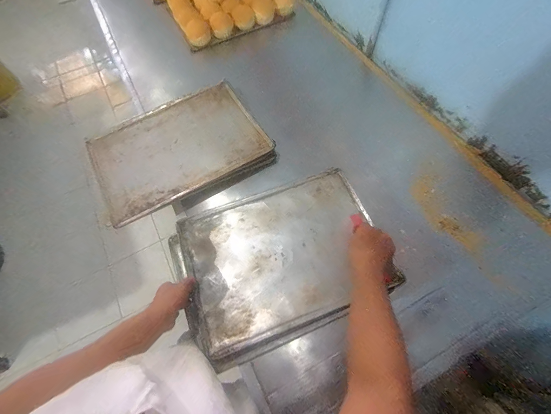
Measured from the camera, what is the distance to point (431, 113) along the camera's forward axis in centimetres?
83.2

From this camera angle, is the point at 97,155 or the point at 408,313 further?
the point at 97,155

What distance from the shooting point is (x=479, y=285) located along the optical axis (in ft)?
1.932

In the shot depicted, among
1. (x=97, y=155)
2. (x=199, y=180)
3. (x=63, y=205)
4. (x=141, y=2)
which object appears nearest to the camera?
(x=199, y=180)

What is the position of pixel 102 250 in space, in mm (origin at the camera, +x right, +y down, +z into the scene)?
(-1132, 282, 1763)

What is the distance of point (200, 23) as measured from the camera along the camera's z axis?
102.8 centimetres

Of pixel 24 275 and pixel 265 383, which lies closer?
pixel 265 383

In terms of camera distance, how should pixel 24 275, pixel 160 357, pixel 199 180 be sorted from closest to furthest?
1. pixel 160 357
2. pixel 199 180
3. pixel 24 275

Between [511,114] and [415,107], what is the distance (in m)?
0.247

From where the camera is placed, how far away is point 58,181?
202.9 centimetres

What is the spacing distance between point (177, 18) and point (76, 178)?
1.570 meters

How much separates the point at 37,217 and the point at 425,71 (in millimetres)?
2340

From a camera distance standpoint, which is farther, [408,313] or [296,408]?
[408,313]

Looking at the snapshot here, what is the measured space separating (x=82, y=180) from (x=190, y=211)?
1.801 metres

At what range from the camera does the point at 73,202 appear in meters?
1.912

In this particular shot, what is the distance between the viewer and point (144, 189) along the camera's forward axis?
0.702m

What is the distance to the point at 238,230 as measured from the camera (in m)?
0.674

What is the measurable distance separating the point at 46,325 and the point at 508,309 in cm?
210.9

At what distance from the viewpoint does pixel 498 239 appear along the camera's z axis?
25.43 inches

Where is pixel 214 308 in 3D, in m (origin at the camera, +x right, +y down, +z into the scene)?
(-0.132, 0.219, 0.586)

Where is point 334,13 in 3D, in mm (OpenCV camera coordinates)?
(238, -783, 1091)

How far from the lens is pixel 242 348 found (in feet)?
1.801

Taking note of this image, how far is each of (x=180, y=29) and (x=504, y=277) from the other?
4.283 feet
